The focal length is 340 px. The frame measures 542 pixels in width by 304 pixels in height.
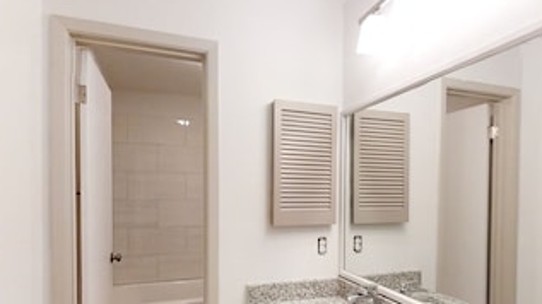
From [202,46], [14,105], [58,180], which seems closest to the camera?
[14,105]

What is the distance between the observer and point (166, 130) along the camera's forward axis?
10.6ft

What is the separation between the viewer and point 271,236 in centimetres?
165

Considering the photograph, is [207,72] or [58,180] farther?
[207,72]

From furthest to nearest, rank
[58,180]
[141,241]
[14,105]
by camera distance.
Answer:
[141,241], [58,180], [14,105]

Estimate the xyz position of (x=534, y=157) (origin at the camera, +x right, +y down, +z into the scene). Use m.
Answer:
(0.76, 0.03, 1.06)

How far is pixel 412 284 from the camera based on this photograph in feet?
4.65

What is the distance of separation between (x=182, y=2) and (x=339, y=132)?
3.20ft

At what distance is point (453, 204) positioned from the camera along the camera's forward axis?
1.34 metres

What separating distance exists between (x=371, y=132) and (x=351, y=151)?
158 millimetres

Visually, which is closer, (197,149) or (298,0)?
(298,0)

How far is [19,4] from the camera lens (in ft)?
3.99

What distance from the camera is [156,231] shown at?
3.05 metres

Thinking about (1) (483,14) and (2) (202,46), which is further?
(2) (202,46)

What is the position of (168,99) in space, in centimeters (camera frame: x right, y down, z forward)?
(-100, -45, 327)

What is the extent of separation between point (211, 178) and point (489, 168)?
1.08m

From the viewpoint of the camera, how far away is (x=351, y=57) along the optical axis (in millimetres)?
1847

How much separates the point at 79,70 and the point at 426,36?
4.75 feet

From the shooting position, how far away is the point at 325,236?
5.76ft

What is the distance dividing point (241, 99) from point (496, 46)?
3.22 feet

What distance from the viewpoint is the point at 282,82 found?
69.7 inches

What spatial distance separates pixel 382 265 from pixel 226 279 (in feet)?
2.41

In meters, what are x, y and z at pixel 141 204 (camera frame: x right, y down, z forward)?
(-1.23, 0.51, 3.03)
